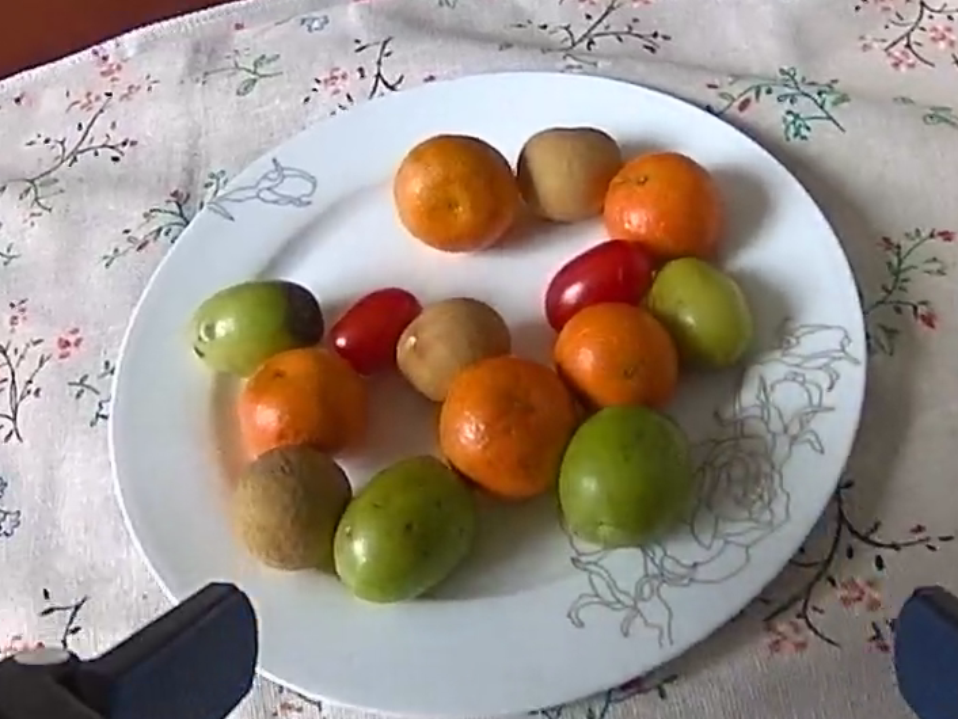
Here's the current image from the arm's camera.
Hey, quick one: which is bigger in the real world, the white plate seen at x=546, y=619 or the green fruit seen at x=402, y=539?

the white plate

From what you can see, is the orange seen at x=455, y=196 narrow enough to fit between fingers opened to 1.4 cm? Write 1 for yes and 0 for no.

0

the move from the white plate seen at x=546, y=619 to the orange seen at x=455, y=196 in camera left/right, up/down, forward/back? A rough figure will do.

3 cm left, then 10 cm up, then 5 cm forward

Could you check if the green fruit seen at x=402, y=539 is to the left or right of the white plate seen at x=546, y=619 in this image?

left

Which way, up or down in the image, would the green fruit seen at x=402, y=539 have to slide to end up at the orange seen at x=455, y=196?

up

